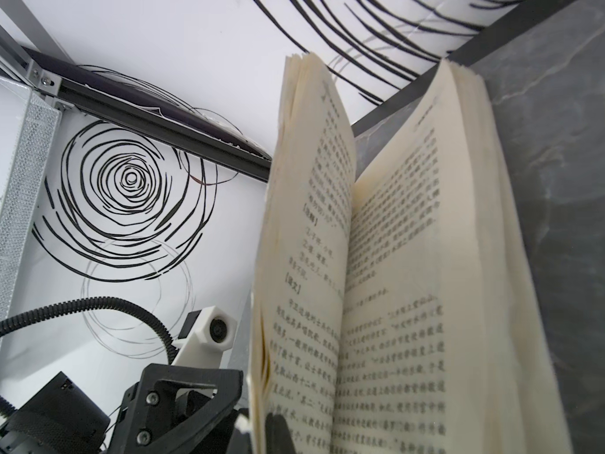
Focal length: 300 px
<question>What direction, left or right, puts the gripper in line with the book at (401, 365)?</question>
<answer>right</answer>
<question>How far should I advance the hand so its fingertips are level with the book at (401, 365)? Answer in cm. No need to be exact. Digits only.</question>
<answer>3</answer>
